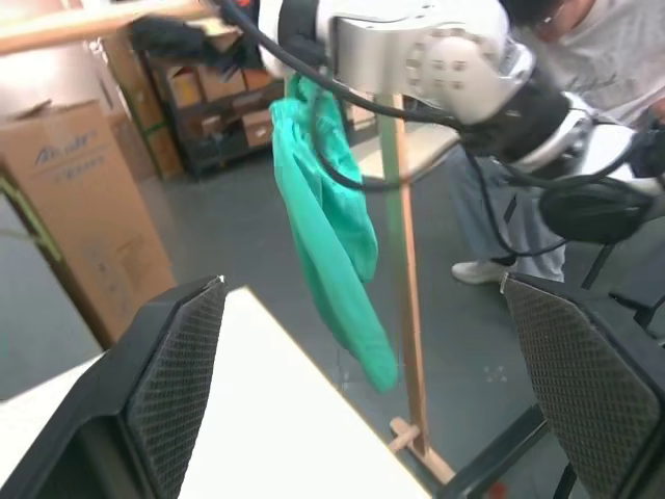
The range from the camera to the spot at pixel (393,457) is 299 mm.
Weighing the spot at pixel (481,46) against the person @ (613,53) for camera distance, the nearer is the spot at pixel (481,46).
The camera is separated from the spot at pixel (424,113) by 251 mm.
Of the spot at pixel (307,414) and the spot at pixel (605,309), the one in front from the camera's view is the spot at pixel (605,309).
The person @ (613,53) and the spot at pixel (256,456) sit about 1120 mm from each other.
